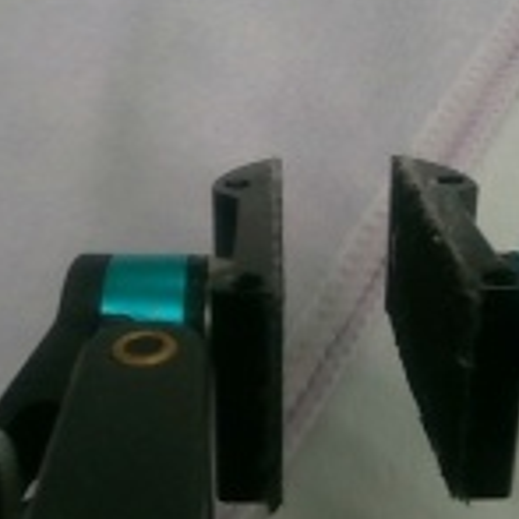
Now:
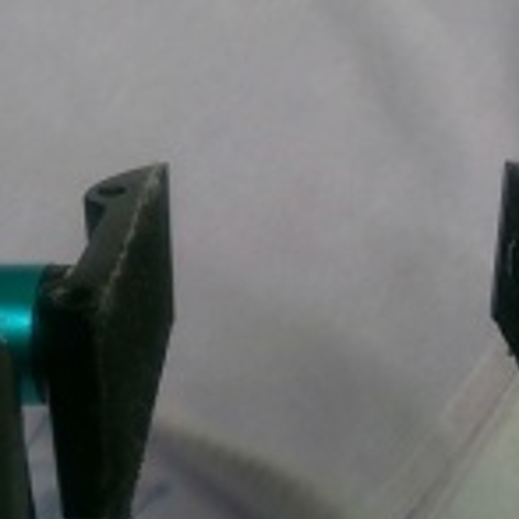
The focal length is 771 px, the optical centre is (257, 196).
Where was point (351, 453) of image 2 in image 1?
hidden
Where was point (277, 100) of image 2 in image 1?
out of view
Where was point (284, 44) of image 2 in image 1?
out of view
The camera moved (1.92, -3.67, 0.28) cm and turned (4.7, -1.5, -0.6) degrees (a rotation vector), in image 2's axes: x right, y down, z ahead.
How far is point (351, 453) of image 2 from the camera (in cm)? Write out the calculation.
In image 1: hidden, so can't triangulate
Depth: about 13.6 cm
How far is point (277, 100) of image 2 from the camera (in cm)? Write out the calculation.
In image 1: out of view, so can't triangulate
Depth: about 18.6 cm
